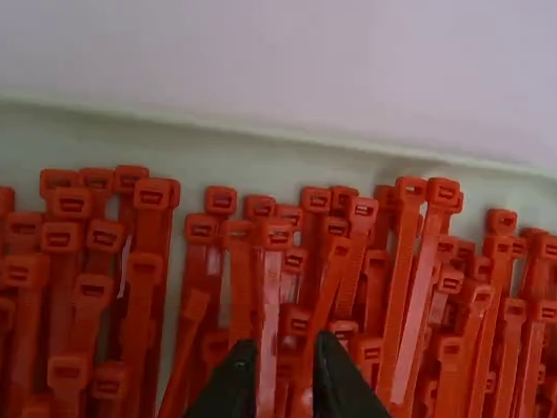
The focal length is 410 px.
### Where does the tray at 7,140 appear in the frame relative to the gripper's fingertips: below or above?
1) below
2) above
2

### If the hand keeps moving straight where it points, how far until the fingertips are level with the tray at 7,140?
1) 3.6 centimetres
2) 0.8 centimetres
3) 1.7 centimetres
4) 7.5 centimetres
1

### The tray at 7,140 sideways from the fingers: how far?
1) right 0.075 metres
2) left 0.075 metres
2

